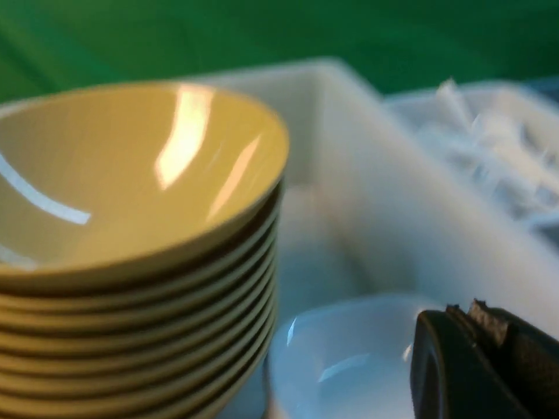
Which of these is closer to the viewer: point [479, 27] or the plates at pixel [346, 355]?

Should be the plates at pixel [346, 355].

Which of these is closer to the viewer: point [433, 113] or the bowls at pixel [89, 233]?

Should be the bowls at pixel [89, 233].

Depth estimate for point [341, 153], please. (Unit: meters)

Roughly 0.580 meters.

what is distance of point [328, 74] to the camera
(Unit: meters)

Roughly 0.604 meters.

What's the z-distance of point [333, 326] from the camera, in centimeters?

Roughly 35.4 centimeters.

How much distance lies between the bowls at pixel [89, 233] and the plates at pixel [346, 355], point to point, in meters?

~0.202 meters

